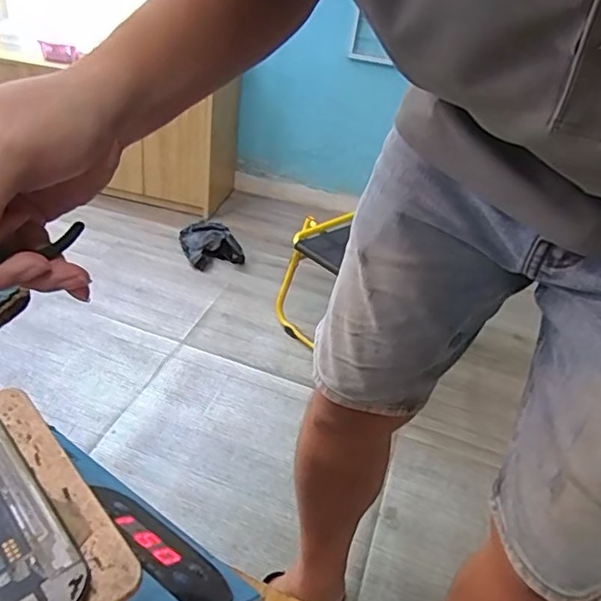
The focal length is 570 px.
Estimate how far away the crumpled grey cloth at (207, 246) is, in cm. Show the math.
Opposite edges: (180, 246), (241, 247)
Physical span ≈ 20.3 cm
Apparent span = √((241 − 180)² + (247 − 246)²) = 61 px
Depth = focal length × physical span / apparent span = 570 × 20.3 / 61 = 189.7 cm
